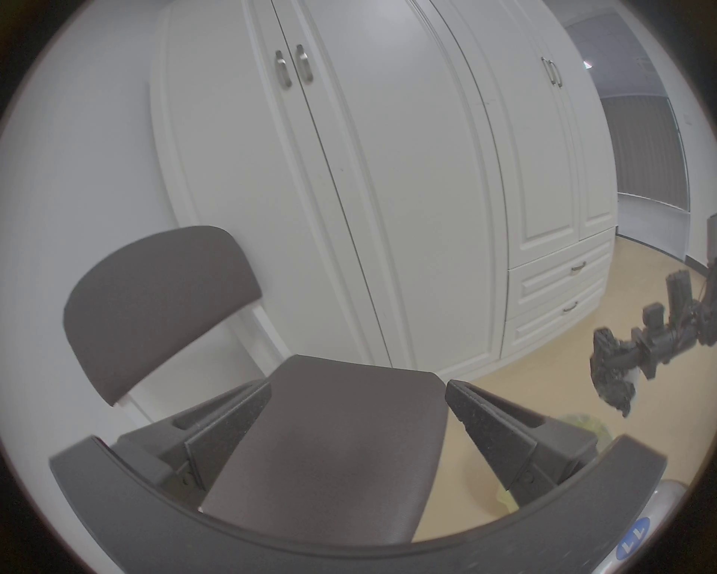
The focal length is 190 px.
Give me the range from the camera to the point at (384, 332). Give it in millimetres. approx. 509 mm
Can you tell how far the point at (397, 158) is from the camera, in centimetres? approx. 34.8 cm
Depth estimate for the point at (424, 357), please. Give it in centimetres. approx. 55.9 cm
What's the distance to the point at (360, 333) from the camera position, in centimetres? approx. 50.6 cm
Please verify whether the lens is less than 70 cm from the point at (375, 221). yes
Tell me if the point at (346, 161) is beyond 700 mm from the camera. no
